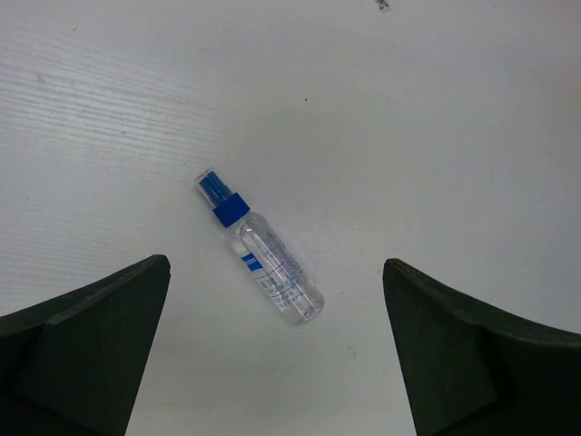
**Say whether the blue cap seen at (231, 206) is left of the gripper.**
Yes

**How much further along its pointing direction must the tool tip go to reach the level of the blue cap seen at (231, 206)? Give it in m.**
Looks like 0.083 metres.

